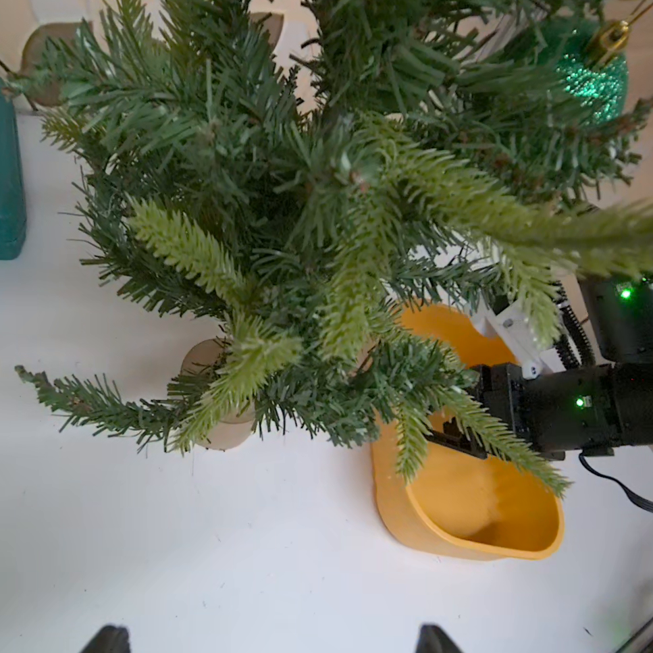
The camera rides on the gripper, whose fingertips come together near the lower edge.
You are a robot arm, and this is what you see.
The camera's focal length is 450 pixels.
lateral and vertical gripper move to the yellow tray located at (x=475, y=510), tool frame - right 199 millimetres, down 210 millimetres
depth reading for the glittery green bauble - 155 millimetres
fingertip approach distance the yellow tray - 287 millimetres
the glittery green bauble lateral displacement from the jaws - right 100 millimetres
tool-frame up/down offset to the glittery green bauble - up 120 millimetres
